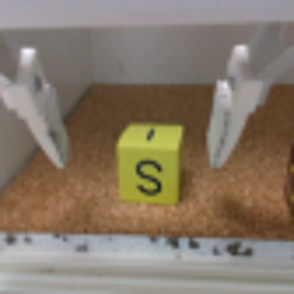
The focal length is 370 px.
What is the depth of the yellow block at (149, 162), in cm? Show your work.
True size ≈ 3.1 cm
Edge pixels: (120, 162), (180, 162)
Apparent size = 180 − 120 = 60 px
Depth = focal length × true size ÷ apparent size = 370 × 3.1 ÷ 60 = 19.1 cm
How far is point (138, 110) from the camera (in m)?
0.357
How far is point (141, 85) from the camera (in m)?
0.440
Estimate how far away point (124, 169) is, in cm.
19.7
